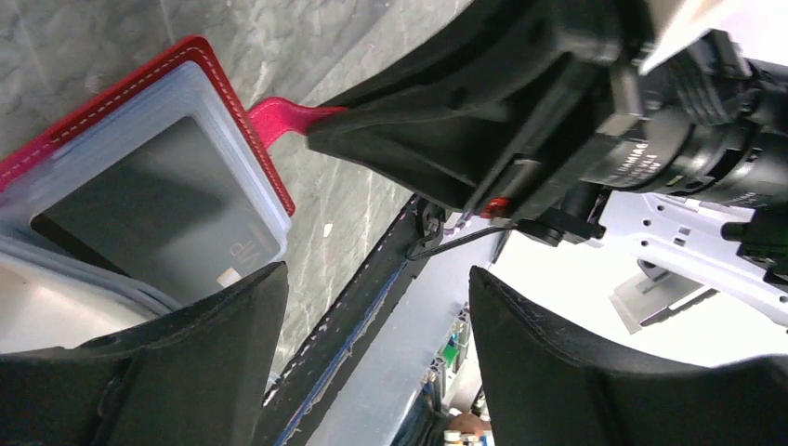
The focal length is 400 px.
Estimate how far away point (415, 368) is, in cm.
68.3
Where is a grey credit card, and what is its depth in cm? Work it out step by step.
Location: (160, 222)
Opposite edges: (107, 269), (237, 182)
Size in the image = √((237 - 107)² + (269 - 182)²) = 156 px
True size ≈ 5.4 cm
Distance from the camera = focal length · true size / size in the image = 400 · 5.4 / 156 = 13.8 cm
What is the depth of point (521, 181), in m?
0.15
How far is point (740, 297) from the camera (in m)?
0.34
